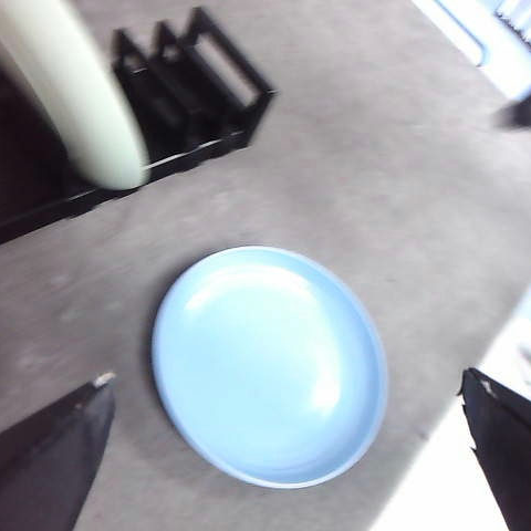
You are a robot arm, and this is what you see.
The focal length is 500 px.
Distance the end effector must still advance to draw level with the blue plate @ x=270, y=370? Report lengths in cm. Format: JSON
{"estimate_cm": 25.9}

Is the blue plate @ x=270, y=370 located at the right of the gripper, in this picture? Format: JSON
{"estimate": false}

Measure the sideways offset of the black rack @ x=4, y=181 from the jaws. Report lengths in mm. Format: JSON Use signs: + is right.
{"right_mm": -229}

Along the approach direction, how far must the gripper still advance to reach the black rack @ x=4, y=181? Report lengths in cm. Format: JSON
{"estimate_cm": 29.7}

